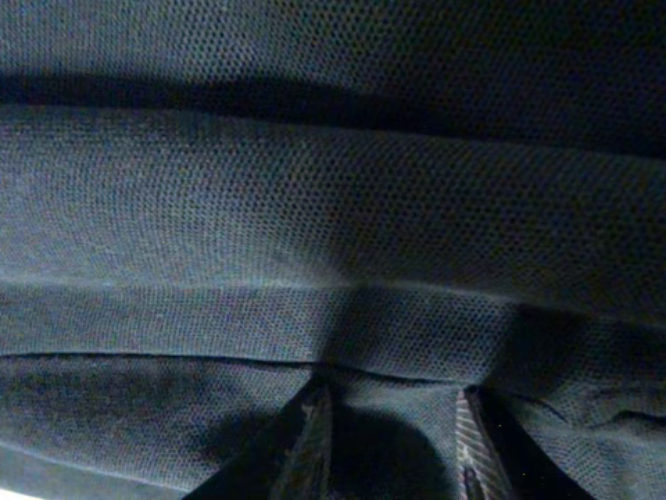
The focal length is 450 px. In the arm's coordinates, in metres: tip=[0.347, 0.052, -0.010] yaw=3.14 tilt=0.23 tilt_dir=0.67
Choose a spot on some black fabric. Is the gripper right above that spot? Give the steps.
Black fabric: at (430, 199)
Going straight down, the gripper lands at: (395, 413)
Gap right in the picture ≈ 0.006 m
Gap up in the picture ≈ 0.053 m
Picture right, in the arm's axes = (cos(yaw), sin(yaw)) = (cos(3.14), sin(3.14)) = (-1.000, 0.002)
Picture up, in the arm's axes = (-sin(yaw), cos(yaw)) = (-0.002, -1.000)
Move = gap right × picture right + gap up × picture up = 0.006 × (-1.000, 0.002) + 0.053 × (-0.002, -1.000) = (-0.006, -0.053) m
Target = tip + move = (0.347, 0.052) + (-0.006, -0.053) = (0.341, -0.001) m
Length of the move = √((-0.006)² + (-0.053)²) = 0.053 m
Lined up (within 0.02 m)? 0.053 ≥ 0.02, so no
